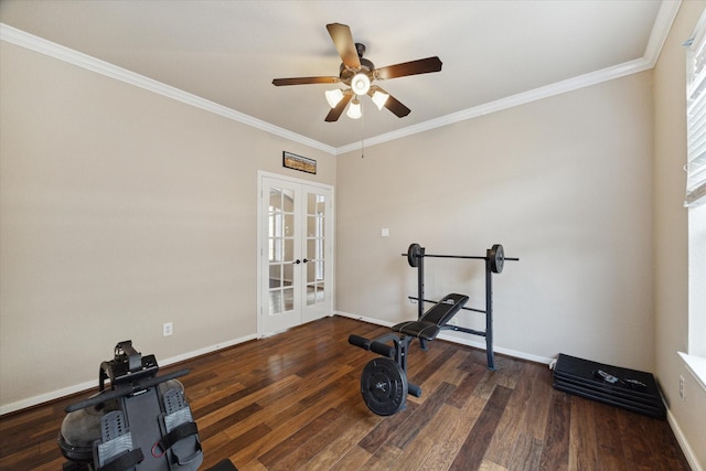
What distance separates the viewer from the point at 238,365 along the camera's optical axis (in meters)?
2.70

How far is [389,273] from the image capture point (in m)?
3.84

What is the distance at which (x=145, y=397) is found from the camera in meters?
1.21

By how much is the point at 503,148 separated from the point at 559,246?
113 cm

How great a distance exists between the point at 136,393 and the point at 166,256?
1.81 m

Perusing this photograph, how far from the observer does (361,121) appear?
3467mm

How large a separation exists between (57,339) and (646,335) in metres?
4.69

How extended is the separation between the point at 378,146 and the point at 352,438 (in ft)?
11.2

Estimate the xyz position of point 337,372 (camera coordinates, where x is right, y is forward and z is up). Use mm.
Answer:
(-148, 2561, -1264)

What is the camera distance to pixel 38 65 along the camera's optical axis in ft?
6.77

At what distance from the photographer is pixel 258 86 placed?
2.66 metres

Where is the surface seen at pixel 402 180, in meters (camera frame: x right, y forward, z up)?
(0.66, 3.73, 0.74)

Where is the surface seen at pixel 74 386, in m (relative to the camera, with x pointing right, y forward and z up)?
(-2.23, 2.22, -1.21)

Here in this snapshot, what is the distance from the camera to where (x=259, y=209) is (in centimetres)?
344

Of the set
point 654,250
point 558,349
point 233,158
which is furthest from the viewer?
point 233,158

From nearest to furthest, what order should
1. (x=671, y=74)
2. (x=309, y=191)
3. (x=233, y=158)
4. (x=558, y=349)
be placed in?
(x=671, y=74) → (x=558, y=349) → (x=233, y=158) → (x=309, y=191)

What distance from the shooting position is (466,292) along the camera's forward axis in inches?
125

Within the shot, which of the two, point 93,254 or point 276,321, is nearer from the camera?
point 93,254

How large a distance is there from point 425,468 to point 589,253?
226cm

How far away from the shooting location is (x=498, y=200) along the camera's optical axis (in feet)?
9.68

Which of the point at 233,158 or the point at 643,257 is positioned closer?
the point at 643,257

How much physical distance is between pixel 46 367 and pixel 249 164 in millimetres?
2485

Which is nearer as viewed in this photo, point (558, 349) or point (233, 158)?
point (558, 349)
